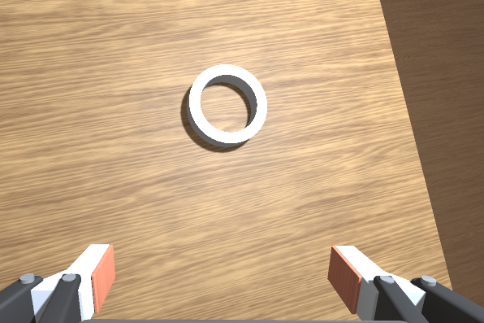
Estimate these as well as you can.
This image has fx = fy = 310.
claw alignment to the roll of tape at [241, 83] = 1.7 inches to the right / 3.6 inches up
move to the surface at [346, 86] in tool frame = 8.0 inches to the right / 3.5 inches up / 13.9 inches forward
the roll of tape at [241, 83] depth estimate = 16.4 inches
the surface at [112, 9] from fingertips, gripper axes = 4.9 inches to the left / 7.2 inches up / 12.7 inches forward
